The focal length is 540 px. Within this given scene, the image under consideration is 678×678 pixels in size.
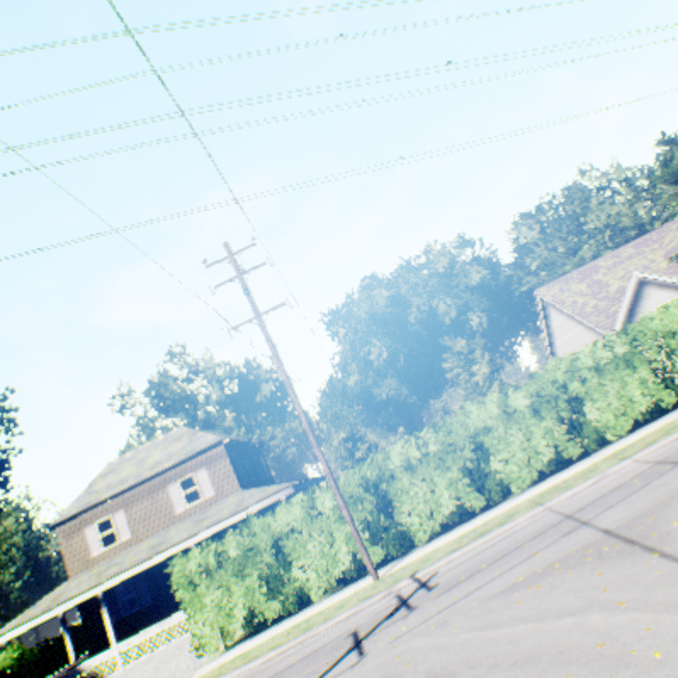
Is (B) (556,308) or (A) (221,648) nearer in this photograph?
(A) (221,648)

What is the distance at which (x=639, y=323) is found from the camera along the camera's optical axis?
759 inches

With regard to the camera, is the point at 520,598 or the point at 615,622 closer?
the point at 615,622

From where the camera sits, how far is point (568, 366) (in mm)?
19216

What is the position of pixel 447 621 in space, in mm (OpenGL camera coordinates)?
(1981, -5047, -10588)

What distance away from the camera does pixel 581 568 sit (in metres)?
9.61

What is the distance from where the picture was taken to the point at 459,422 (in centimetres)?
1896

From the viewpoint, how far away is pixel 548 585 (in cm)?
967

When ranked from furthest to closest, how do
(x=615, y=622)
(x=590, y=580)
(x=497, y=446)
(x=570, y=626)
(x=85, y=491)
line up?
(x=85, y=491) > (x=497, y=446) > (x=590, y=580) > (x=570, y=626) > (x=615, y=622)

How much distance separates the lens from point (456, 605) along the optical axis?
11.2m

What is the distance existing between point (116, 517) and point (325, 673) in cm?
2402

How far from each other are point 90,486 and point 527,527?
27.6 m

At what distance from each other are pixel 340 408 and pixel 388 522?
174 ft

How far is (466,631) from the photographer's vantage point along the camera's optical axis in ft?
31.5

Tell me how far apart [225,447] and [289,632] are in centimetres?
1702

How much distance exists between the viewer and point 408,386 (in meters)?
68.5

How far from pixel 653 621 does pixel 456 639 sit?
3.57m

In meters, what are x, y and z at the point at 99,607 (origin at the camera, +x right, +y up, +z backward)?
(-12.75, -14.05, -30.99)

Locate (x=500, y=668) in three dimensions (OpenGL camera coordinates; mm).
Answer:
(2119, -4257, -7706)

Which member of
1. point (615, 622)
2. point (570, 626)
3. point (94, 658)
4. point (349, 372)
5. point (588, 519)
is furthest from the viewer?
point (349, 372)

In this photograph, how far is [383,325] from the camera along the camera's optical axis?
68630mm

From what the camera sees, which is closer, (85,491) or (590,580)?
(590,580)

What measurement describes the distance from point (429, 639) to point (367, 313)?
5735 centimetres
